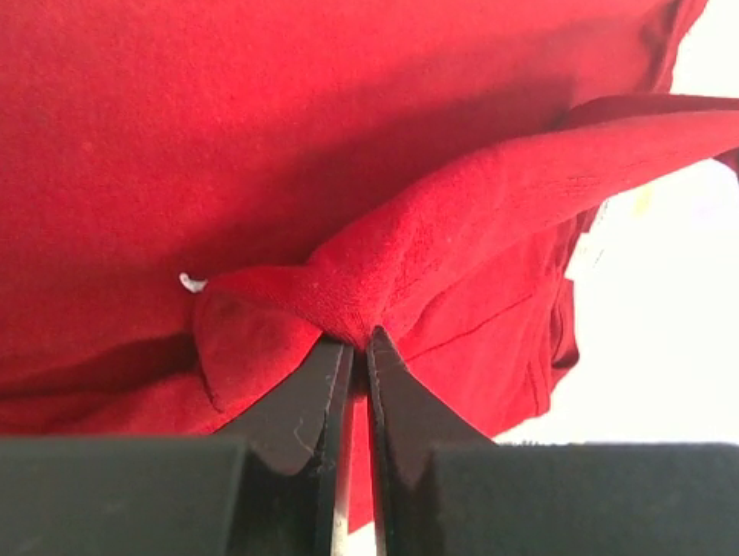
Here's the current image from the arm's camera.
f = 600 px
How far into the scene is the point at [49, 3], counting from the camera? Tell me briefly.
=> 4.0 inches from the camera.
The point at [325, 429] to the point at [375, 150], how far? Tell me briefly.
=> Straight line: 4.4 inches.
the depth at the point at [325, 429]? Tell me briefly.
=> Approximately 3.2 inches.
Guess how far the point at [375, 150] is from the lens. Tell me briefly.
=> 7.0 inches or so.
